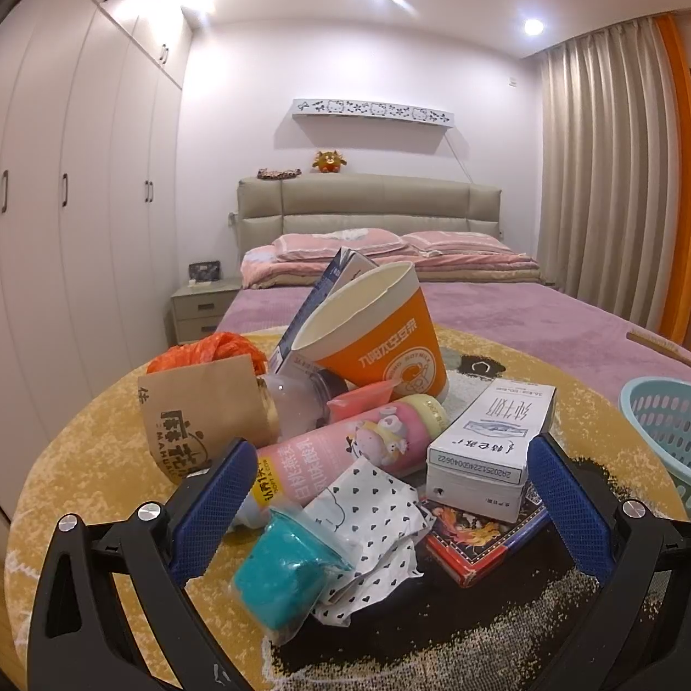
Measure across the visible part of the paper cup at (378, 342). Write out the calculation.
Real span ≈ 8.9 cm
Edges: (315, 363), (432, 326)
Apparent span = √((432 - 315)² + (363 - 326)²) = 123 px
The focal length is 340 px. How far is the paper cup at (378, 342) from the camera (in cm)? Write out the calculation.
Distance = focal length · real span / apparent span = 340 · 8.9 / 123 = 24.6 cm
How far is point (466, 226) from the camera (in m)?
2.340
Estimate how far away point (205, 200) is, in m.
1.947
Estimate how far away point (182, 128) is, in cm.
168.4
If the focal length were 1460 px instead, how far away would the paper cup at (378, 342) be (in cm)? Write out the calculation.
Distance = focal length · real span / apparent span = 1460 · 8.9 / 123 = 105.6 cm
